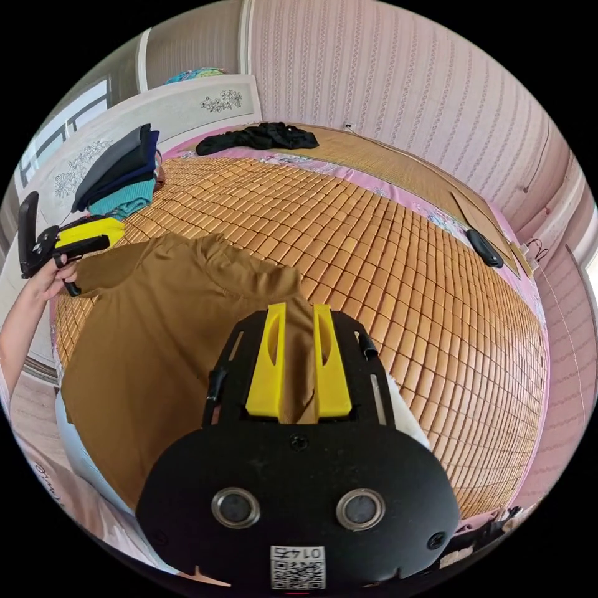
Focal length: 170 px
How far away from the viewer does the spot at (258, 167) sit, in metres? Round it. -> 0.43 metres
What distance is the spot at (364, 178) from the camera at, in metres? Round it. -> 0.44 metres
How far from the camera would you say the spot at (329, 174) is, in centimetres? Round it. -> 43 centimetres
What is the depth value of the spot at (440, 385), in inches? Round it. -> 7 inches
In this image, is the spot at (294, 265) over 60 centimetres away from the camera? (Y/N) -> N
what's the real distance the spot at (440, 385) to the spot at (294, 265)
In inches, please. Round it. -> 11 inches
